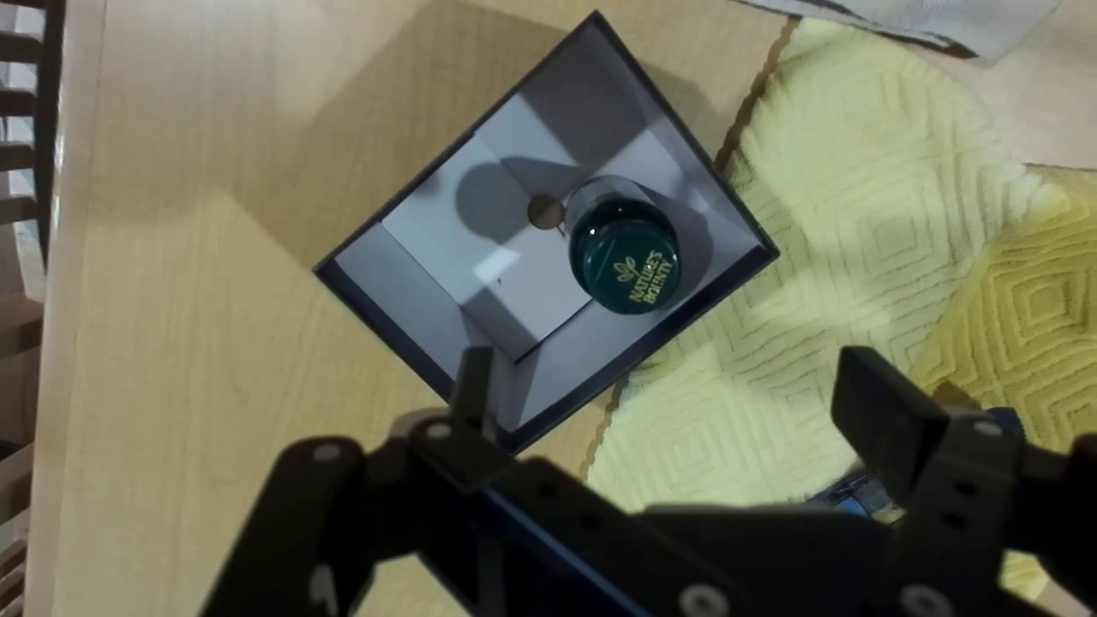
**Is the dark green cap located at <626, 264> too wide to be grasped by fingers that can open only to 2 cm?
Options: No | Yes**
Yes

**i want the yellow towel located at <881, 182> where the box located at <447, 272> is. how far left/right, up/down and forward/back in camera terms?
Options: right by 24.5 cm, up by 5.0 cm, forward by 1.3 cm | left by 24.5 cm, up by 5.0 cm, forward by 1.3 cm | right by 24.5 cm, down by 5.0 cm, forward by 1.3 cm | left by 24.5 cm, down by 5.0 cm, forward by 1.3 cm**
left by 24.5 cm, down by 5.0 cm, forward by 1.3 cm

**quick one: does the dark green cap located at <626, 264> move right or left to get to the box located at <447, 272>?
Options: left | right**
left

